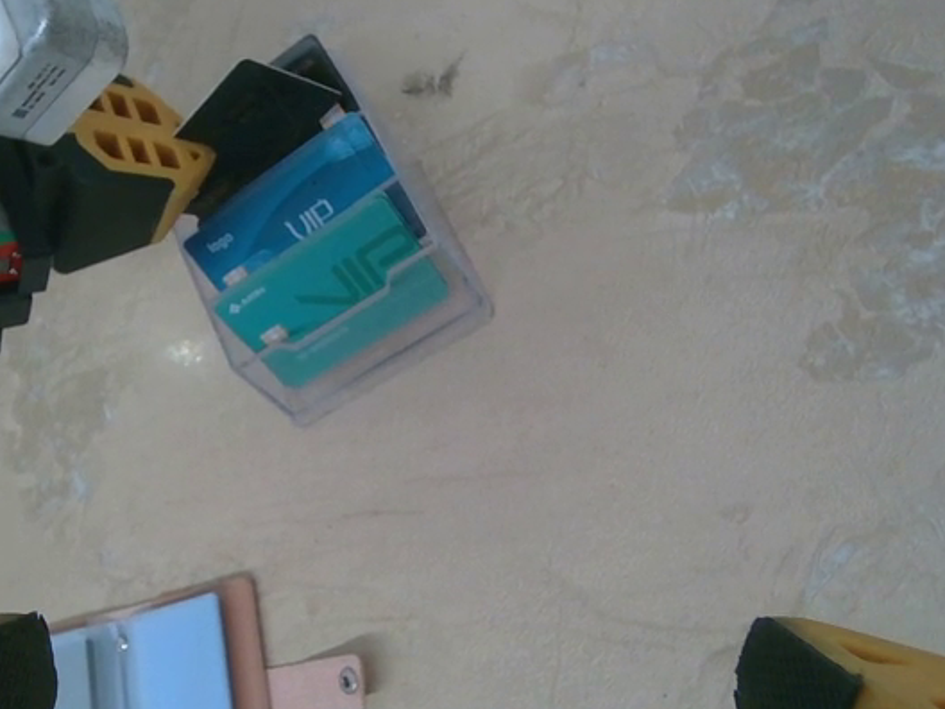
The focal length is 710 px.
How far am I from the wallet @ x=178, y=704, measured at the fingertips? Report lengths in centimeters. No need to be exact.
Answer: 26 cm
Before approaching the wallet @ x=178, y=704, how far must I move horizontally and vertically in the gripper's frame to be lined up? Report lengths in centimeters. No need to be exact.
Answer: 10 cm left and 19 cm down
